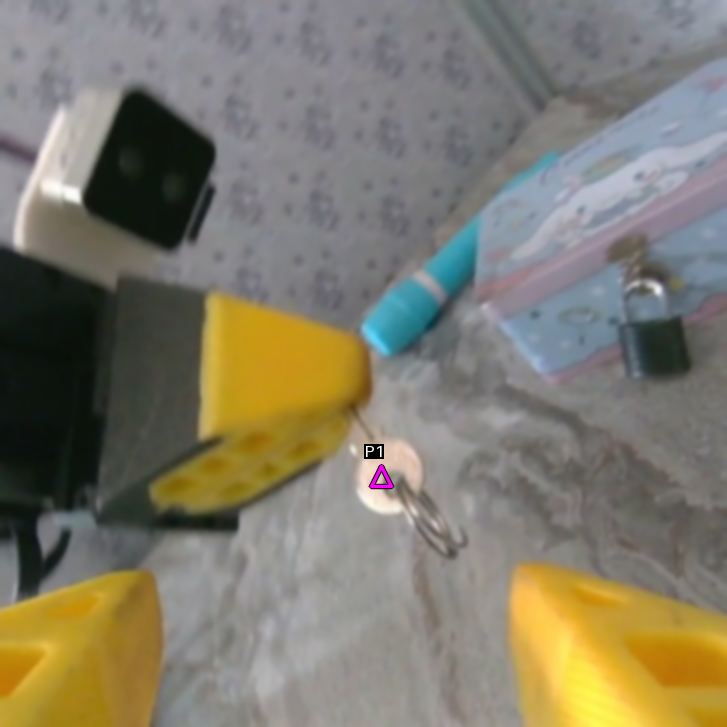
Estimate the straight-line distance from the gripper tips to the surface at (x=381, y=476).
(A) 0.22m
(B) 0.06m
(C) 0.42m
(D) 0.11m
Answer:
(B) 0.06m
